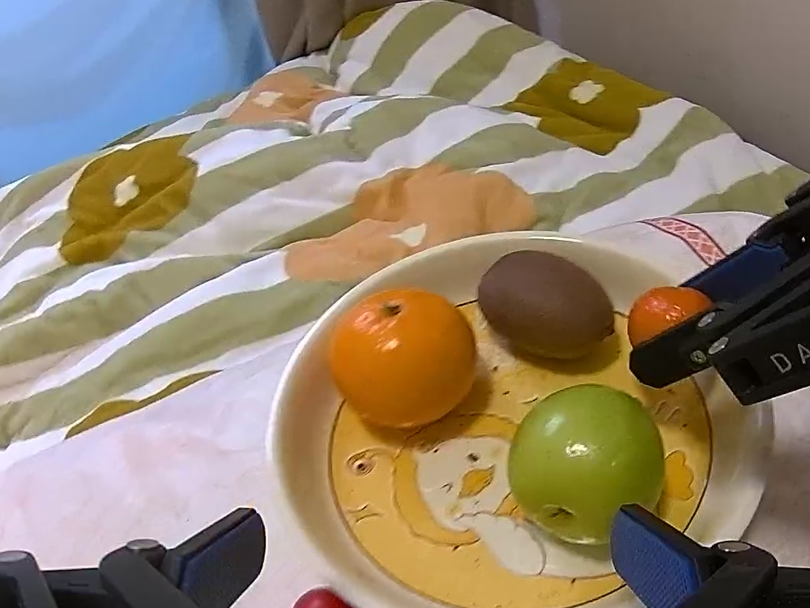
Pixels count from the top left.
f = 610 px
[request] Scanning the photo from the right edge inward, does the orange seen at (400, 355) show up later than the green apple?
[reply] Yes
[request] In a top-to-bottom list of what's in the photo, would the orange seen at (400, 355) be placed ahead of the green apple?
[reply] Yes
[request] If the image were flipped left-to-right, on which side of the green apple would the orange seen at (400, 355) be, right or left?
[reply] Right
